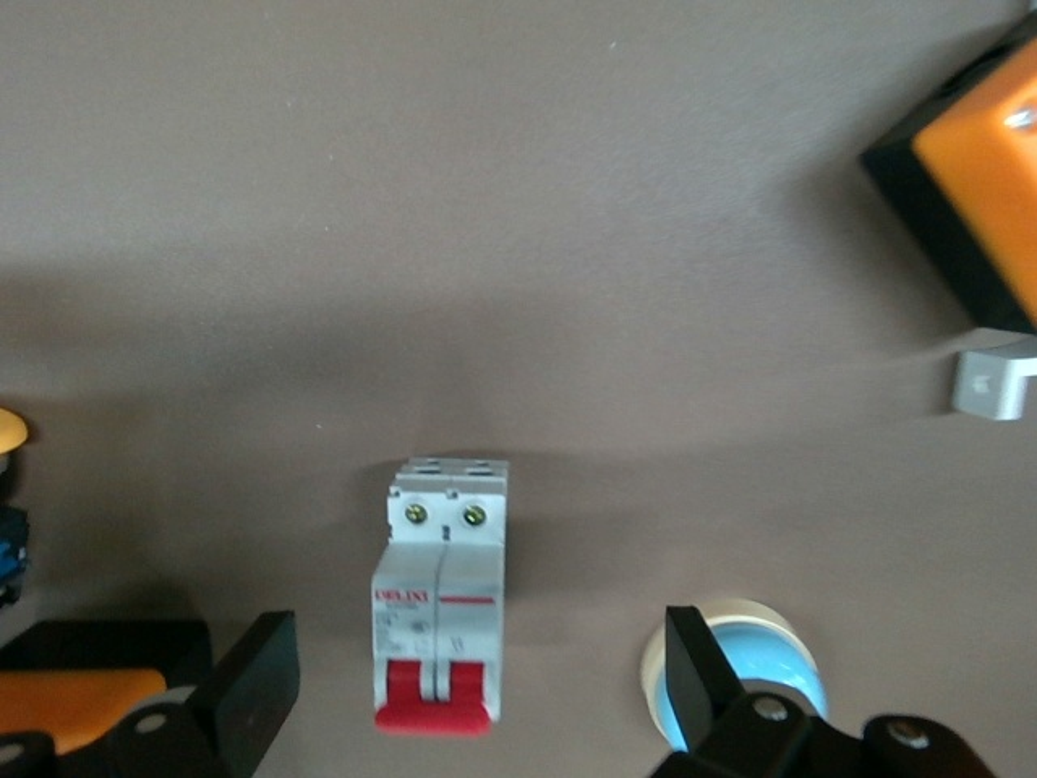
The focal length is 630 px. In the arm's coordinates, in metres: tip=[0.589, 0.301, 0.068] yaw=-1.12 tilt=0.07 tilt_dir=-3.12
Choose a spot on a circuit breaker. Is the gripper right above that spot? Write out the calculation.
Circuit breaker: at (439, 608)
Going straight down, the gripper lands at: (484, 601)
Offset right in the picture ≈ -0.012 m
Offset up in the picture ≈ -0.002 m
Picture right, in the arm's axes = (cos(yaw), sin(yaw)) = (cos(-1.12), sin(-1.12)) = (0.436, -0.900)
Picture up, in the arm's axes = (-sin(yaw), cos(yaw)) = (0.900, 0.436)
Move = offset right * picture right + offset up * picture up = -0.012 * (0.436, -0.900) + (-0.002) * (0.900, 0.436) = (-0.007, 0.010) m
Target = tip + move = (0.589, 0.301) + (-0.007, 0.010) = (0.582, 0.311) m
Length of the move = sqrt((-0.007)^2 + 0.010^2) = 0.012 m
Lined up (within 0.02 m)? 0.012 < 0.02, so yes
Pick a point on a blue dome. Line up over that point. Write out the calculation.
Blue dome: at (762, 657)
Going straight down, the gripper lands at: (484, 601)
Offset right in the picture ≈ 0.092 m
Offset up in the picture ≈ -0.042 m
Picture right, in the arm's axes = (cos(yaw), sin(yaw)) = (cos(-1.12), sin(-1.12)) = (0.436, -0.900)
Picture up, in the arm's axes = (-sin(yaw), cos(yaw)) = (0.900, 0.436)
Move = offset right * picture right + offset up * picture up = 0.092 * (0.436, -0.900) + (-0.042) * (0.900, 0.436) = (0.002, -0.101) m
Target = tip + move = (0.589, 0.301) + (0.002, -0.101) = (0.591, 0.200) m
Length of the move = sqrt(0.002^2 + (-0.101)^2) = 0.101 m
Lined up already (within 0.02 m)? 0.101 >= 0.02, so no
